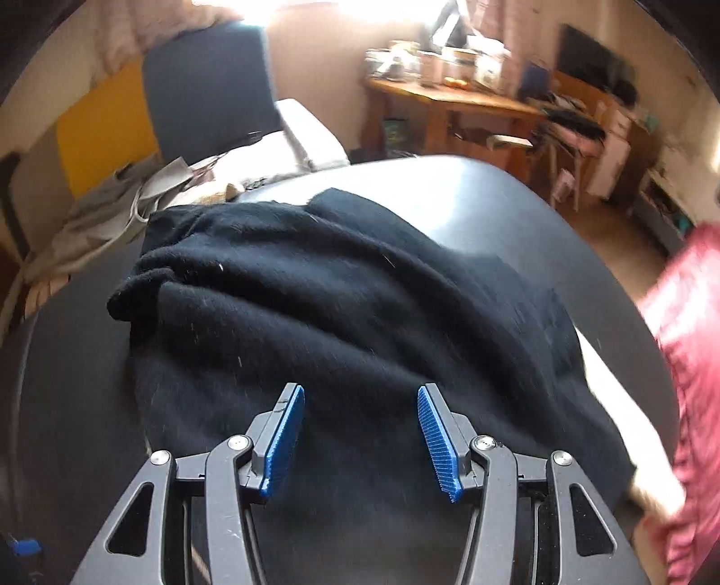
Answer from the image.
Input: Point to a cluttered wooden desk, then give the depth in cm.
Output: (450, 99), 56.4 cm
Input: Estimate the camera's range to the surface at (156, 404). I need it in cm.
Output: around 14.4 cm
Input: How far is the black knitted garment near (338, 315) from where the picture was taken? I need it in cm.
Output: around 14.4 cm
